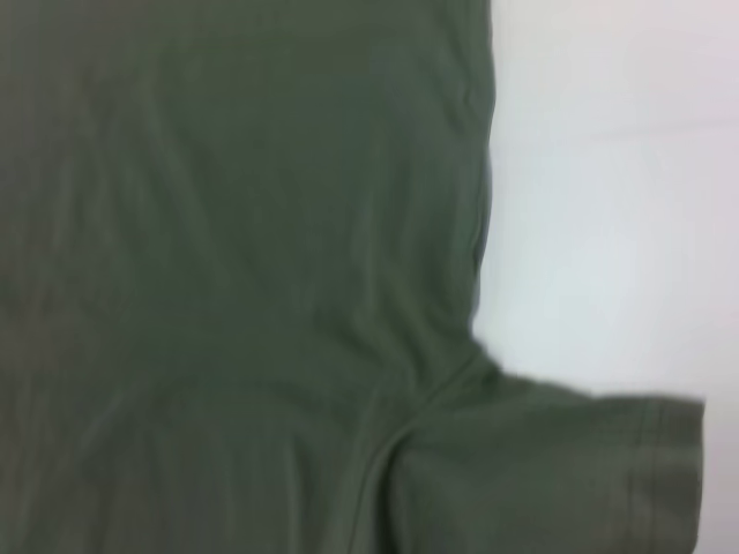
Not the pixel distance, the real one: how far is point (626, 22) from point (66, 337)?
34.8 centimetres.
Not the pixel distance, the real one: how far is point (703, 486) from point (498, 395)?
8.3 centimetres.
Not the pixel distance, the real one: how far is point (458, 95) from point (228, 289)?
16.4 centimetres.
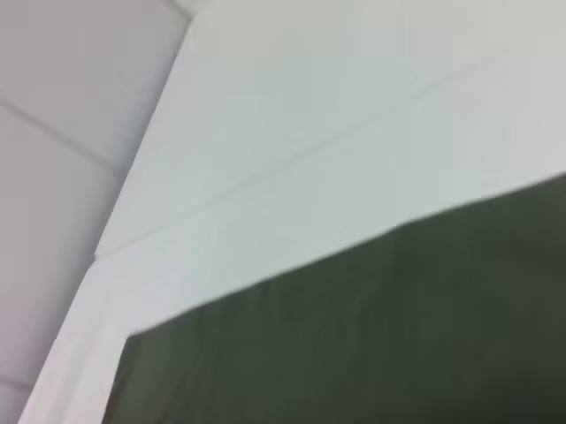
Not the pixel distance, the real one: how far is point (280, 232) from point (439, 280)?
19.1 centimetres.
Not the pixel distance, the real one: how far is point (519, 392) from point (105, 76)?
96.0 centimetres.
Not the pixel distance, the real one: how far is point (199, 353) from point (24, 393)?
51.4 centimetres.
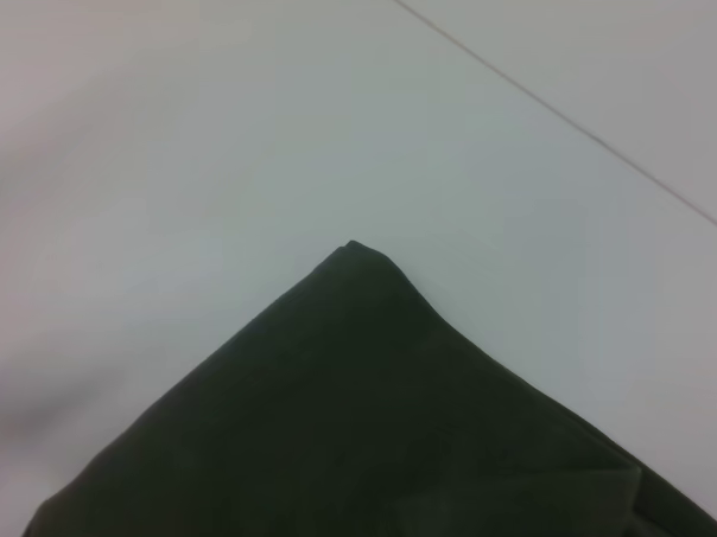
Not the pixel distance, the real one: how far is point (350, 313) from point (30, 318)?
15.3 centimetres.
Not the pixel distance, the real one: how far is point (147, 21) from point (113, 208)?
15.3 centimetres.
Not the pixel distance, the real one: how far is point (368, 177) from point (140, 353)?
15.0 centimetres.
